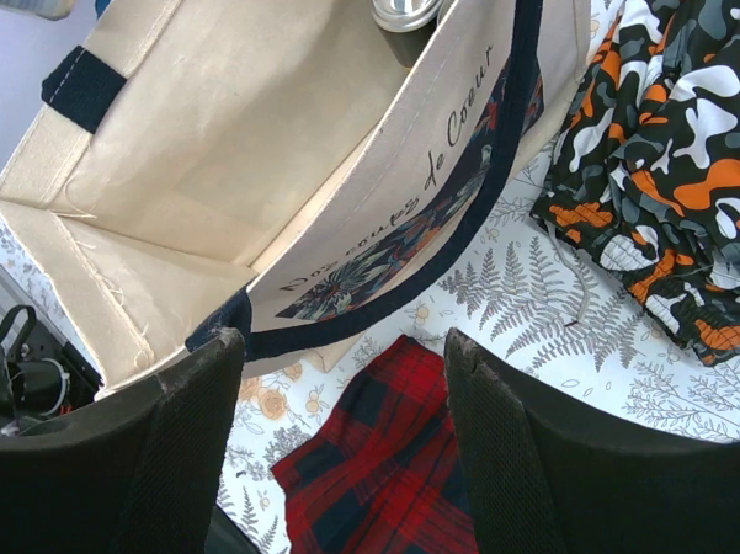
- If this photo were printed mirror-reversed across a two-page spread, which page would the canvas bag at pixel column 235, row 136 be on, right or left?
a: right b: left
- a
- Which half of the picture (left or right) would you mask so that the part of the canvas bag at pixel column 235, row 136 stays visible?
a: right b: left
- a
